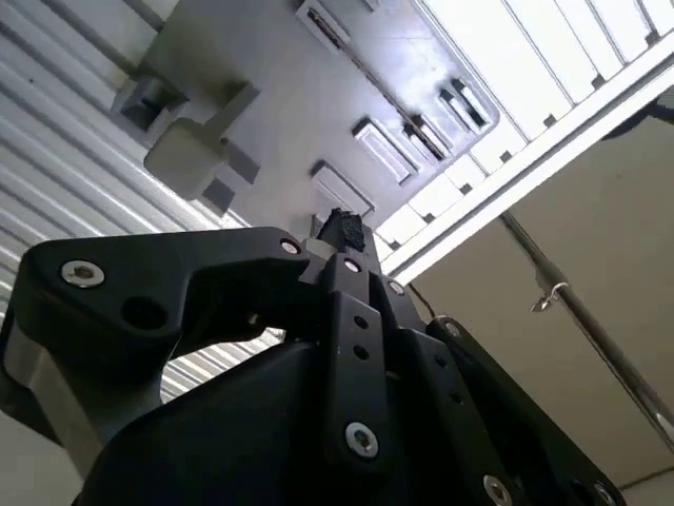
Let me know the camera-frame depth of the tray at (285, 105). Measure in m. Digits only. 0.308
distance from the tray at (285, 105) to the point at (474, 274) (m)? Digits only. 1.183
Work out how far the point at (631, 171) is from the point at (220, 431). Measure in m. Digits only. 1.444
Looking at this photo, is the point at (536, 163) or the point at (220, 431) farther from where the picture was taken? point at (536, 163)
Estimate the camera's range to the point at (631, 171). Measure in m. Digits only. 1.186
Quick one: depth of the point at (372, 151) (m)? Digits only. 0.317
